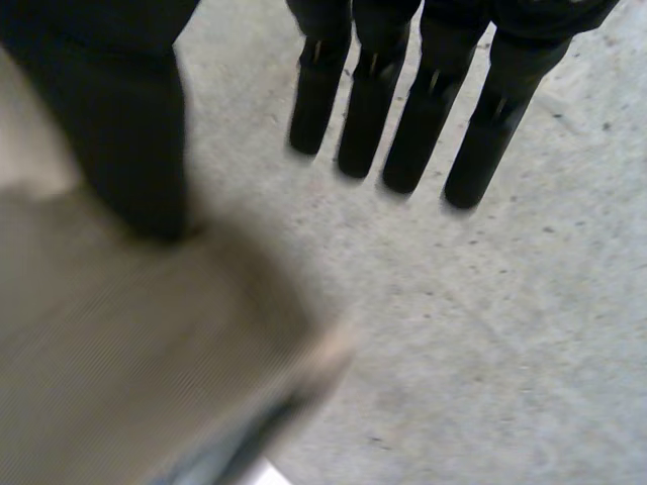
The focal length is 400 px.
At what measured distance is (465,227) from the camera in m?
0.496

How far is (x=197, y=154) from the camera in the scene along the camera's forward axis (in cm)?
50.6

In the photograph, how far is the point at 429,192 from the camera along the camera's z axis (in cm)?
49.9

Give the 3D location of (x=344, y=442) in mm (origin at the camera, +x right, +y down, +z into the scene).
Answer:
(29, 247, 483)

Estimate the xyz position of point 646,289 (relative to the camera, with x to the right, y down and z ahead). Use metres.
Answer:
(0.403, 0.062, 0.487)

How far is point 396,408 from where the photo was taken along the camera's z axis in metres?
0.484

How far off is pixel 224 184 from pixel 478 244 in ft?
1.071

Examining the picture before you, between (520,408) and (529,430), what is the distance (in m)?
0.028

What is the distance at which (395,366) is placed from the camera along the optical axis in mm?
487

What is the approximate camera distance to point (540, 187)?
0.498m

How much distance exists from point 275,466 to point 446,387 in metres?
0.229

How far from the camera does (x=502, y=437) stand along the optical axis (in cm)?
47.9

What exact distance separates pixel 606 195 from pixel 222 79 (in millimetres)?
508

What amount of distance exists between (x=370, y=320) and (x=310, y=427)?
0.491 feet

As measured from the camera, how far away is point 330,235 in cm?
49.8

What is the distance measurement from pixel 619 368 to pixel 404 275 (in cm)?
28.4

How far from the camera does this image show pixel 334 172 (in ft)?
1.651

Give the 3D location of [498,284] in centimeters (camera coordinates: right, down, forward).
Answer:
(22.1, 5.6, 49.1)
